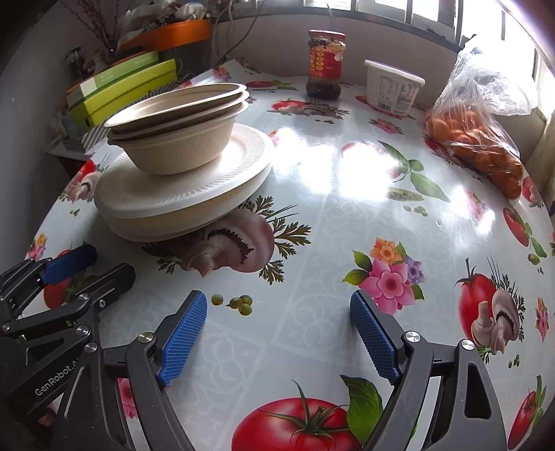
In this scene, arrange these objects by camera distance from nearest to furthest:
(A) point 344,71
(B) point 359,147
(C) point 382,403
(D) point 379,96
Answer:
1. (C) point 382,403
2. (B) point 359,147
3. (D) point 379,96
4. (A) point 344,71

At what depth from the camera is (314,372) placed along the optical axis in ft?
0.313

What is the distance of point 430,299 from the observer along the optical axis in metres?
0.113

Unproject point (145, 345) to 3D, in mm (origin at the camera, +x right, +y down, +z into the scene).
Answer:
(-51, 42, 63)

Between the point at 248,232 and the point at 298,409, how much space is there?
0.388 feet

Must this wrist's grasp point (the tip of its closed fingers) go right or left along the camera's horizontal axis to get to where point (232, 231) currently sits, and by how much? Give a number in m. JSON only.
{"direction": "left", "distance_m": 0.033}

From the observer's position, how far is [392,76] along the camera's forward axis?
240 millimetres

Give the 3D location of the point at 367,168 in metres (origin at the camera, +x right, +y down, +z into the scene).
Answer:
(0.091, -0.068, 0.194)

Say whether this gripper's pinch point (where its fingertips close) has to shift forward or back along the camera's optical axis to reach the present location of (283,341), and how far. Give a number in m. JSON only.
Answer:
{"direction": "back", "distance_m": 0.023}

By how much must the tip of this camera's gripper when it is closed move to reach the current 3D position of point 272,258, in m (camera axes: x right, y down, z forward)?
(-0.004, -0.021, 0.008)

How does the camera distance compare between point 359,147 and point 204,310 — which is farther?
point 359,147

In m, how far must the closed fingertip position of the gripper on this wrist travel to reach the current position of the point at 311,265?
0.027

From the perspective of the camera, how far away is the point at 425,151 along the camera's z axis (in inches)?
8.94

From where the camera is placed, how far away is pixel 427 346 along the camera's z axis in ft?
0.193

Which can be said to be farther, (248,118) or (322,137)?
(248,118)

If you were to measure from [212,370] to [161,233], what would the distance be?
0.091 metres

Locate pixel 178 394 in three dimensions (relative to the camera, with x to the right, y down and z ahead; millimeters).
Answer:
(-55, 90, 86)

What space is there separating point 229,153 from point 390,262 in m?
0.168

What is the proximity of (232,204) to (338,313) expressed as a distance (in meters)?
0.097

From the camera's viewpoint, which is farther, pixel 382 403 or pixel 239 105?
pixel 239 105

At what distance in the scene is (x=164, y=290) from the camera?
0.125 m

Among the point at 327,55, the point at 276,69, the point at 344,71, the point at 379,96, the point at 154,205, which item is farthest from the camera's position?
the point at 276,69

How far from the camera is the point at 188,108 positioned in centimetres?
10.8

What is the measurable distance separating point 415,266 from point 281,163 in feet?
0.486

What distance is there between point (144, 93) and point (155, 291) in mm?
508

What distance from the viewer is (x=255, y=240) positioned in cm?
14.6

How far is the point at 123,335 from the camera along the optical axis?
0.103m
